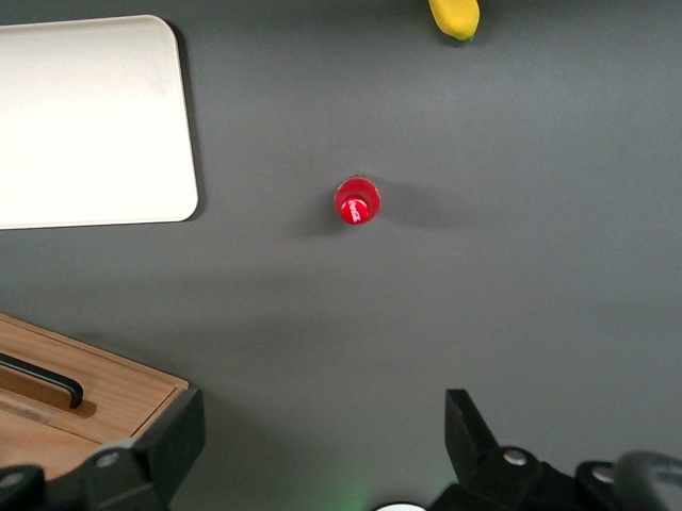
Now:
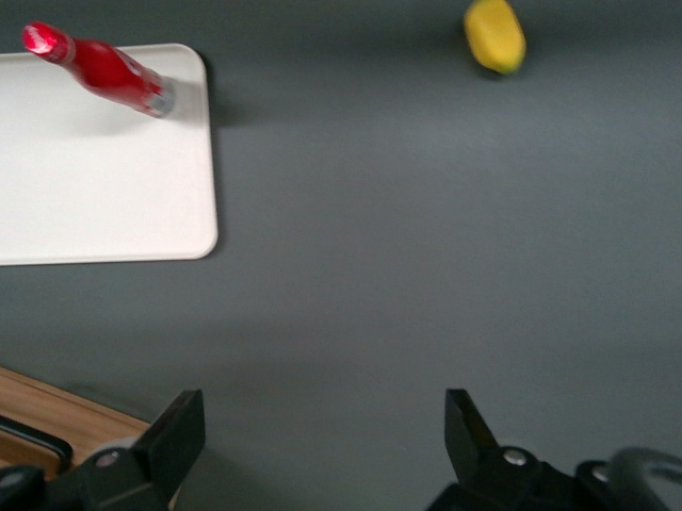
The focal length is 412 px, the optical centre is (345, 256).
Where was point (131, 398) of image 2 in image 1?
[131, 345]
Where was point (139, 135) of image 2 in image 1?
[119, 106]
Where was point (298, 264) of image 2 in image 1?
[273, 225]
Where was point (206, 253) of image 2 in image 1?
[191, 216]
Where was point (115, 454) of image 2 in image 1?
on the gripper
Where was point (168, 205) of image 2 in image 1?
[151, 172]
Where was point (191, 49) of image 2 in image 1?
[160, 19]
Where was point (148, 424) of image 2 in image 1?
[148, 367]
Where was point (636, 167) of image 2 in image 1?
[589, 130]
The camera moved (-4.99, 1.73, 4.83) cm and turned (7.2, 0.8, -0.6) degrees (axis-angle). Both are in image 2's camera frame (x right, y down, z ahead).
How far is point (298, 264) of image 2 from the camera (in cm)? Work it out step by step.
In image 1: (273, 225)
Lens distortion: small
Without the rotation = (273, 225) rotated by (-7.2, -0.8, 0.6) degrees = (267, 276)
Parallax in x = 267 - 298 = -31 px
Pixels from centre = 267 - 345 = -78 px
Depth = (focal length · move right - pixels from centre · move ahead) / parallax = (412 · (-4.99) - (-78) · 4.83) / (-31) = (-2055.88 - (-376.74)) / (-31) = -1679.14 / (-31) = 54.2 cm
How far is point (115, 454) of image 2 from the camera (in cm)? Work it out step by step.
In image 1: it moves with the camera, so can't triangulate
Estimated depth ≈ 10.4 cm
